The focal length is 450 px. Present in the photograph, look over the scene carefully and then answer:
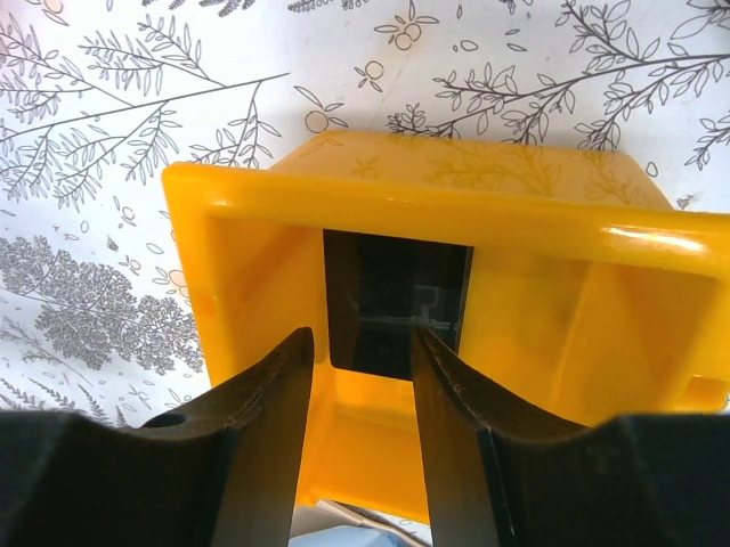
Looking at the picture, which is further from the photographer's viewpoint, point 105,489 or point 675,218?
point 675,218

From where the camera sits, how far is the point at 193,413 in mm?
77

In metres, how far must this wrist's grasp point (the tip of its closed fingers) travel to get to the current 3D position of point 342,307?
0.033

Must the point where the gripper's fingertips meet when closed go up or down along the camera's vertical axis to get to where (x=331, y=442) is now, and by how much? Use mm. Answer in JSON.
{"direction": "down", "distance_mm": 60}

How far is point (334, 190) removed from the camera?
3.41 inches

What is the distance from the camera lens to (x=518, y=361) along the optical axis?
188 millimetres

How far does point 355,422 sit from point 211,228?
0.511 feet

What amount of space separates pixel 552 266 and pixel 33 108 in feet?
0.729

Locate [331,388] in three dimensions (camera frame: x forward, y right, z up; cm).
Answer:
(21.7, -1.7, -5.3)

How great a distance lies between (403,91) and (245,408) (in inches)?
4.48

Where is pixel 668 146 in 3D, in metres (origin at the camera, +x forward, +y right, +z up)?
(0.136, 0.093, 0.040)

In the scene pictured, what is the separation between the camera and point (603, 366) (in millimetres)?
138

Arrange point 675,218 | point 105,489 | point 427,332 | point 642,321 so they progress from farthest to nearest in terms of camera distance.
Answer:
point 427,332 → point 642,321 → point 675,218 → point 105,489

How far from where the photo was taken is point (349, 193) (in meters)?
0.086

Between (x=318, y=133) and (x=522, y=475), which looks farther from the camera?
(x=318, y=133)

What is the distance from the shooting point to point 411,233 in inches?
3.41

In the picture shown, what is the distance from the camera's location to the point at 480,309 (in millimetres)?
179

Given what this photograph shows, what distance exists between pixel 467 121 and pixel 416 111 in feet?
0.056

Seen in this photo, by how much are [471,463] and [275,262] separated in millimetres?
80

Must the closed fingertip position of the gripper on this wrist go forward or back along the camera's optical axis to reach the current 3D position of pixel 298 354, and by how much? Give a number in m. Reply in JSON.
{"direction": "back", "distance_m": 0.030}

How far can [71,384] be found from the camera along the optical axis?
0.955ft

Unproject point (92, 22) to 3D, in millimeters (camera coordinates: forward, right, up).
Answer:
(163, -100, 94)

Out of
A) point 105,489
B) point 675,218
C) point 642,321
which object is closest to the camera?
point 105,489

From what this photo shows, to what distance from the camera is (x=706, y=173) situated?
0.448ft

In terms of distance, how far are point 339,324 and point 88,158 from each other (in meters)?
0.132

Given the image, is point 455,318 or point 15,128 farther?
point 15,128

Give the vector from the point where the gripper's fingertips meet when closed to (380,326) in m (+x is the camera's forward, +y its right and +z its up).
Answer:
(0.032, 0.007, 0.000)
